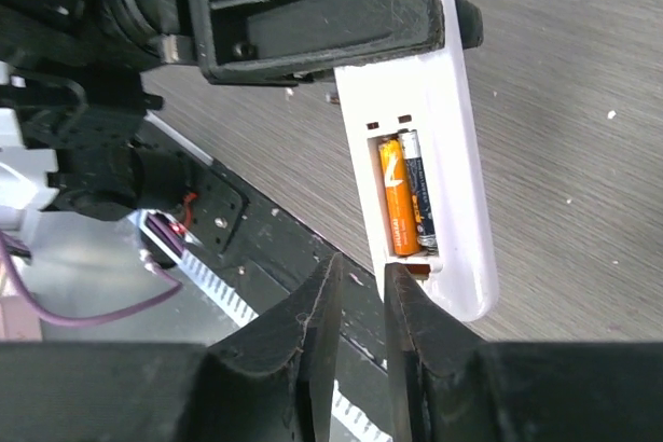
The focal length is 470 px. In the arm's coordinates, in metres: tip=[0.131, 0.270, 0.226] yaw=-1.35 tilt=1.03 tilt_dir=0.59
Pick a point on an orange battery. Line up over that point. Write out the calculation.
Orange battery: pixel (403, 230)
Spot straight below the gripper: (523, 253)
Error right in the picture ≈ 0.003 m
Error up in the picture ≈ 0.014 m
Picture right, in the arm's axes = (cos(yaw), sin(yaw)) = (cos(-1.35), sin(-1.35)) = (0.219, -0.976)
Picture up, in the arm's axes = (-sin(yaw), cos(yaw)) = (0.976, 0.219)
Move = error right · picture right + error up · picture up = 0.003 · (0.219, -0.976) + 0.014 · (0.976, 0.219) = (0.014, 0.000) m
Target = tip + move = (0.131, 0.270) + (0.014, 0.000) = (0.145, 0.270) m
Length of the move = √(0.014² + 0.000²) = 0.014 m
Lined up to begin with (within 0.02 m)? 0.014 < 0.02, so yes
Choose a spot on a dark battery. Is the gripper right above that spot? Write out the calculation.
Dark battery: pixel (406, 136)
Spot straight below the gripper: (523, 253)
Error right in the picture ≈ 0.008 m (as if seen from straight overhead; perspective puts the point's pixel left of the landing spot)
Error up in the picture ≈ 0.045 m
Picture right, in the arm's axes = (cos(yaw), sin(yaw)) = (cos(-1.35), sin(-1.35)) = (0.219, -0.976)
Picture up, in the arm's axes = (-sin(yaw), cos(yaw)) = (0.976, 0.219)
Move = error right · picture right + error up · picture up = 0.008 · (0.219, -0.976) + 0.045 · (0.976, 0.219) = (0.046, 0.002) m
Target = tip + move = (0.131, 0.270) + (0.046, 0.002) = (0.177, 0.272) m
Length of the move = √(0.046² + 0.002²) = 0.046 m
Lined up (within 0.02 m)? 0.046 ≥ 0.02, so no
